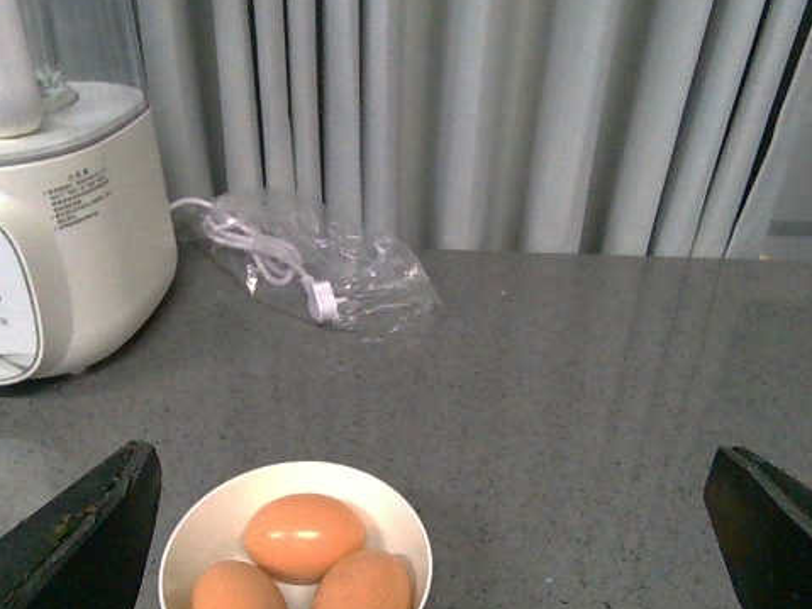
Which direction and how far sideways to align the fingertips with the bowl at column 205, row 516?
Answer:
0.086 meters left.
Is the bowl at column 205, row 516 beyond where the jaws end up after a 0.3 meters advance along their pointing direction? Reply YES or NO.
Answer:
NO.
